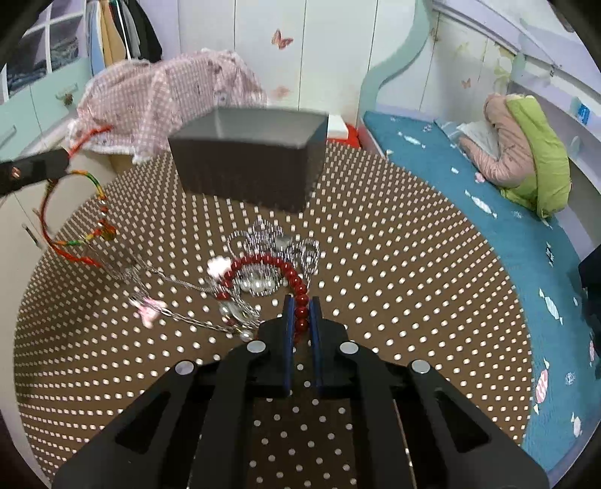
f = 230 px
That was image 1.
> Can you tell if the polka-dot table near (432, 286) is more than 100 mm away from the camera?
Yes
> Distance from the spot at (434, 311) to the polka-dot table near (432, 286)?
Around 22 mm
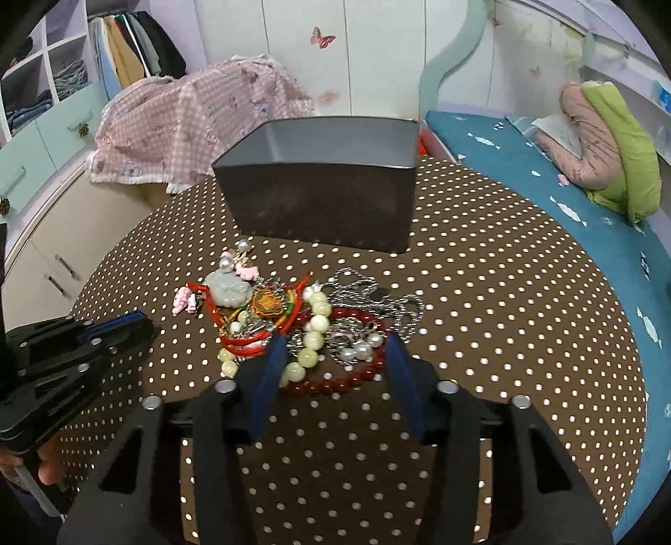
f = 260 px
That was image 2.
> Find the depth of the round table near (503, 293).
Around 149 mm
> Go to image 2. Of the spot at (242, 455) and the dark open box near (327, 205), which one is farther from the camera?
The dark open box near (327, 205)
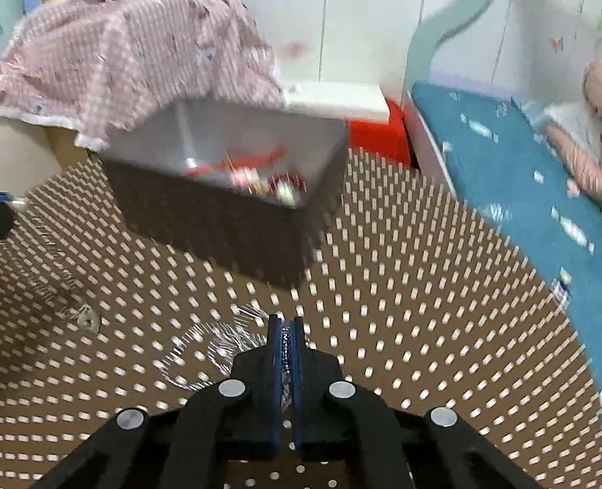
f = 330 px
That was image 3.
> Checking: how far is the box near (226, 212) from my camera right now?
Around 162 mm
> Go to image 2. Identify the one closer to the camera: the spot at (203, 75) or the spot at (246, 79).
The spot at (203, 75)
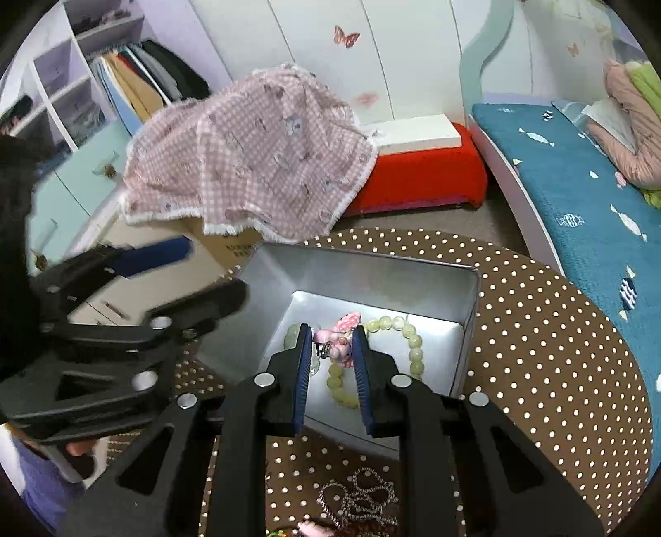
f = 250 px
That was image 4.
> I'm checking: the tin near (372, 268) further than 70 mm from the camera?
Yes
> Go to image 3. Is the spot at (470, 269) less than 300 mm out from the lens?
Yes
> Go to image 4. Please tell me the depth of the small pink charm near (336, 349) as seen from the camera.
Around 130 mm
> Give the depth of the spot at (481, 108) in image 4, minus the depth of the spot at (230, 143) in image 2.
144 mm
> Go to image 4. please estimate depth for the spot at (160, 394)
Around 60 mm
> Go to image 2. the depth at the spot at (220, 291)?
Around 161 mm
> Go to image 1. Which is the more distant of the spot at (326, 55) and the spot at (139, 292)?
The spot at (326, 55)
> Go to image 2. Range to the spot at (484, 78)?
Around 930 mm
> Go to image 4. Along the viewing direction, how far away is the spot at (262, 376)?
Around 78 mm
